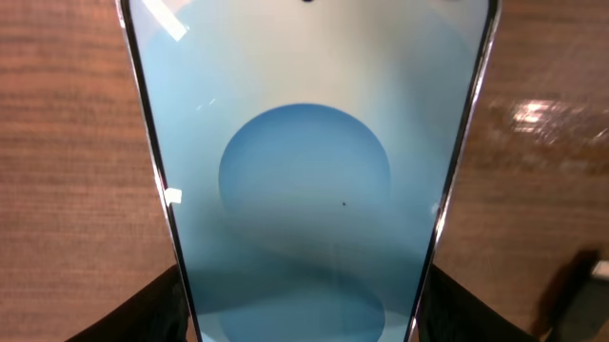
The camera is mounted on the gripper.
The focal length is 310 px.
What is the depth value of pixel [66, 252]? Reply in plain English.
The camera is separated from pixel [66, 252] by 3.7 in.

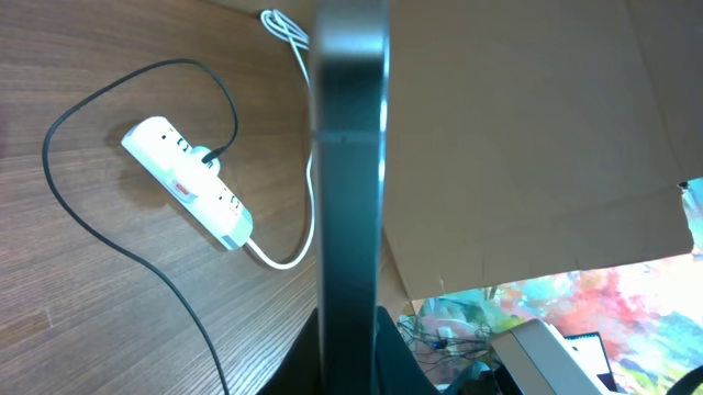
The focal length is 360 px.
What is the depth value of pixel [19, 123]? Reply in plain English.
The camera is separated from pixel [19, 123] by 13.5 in.

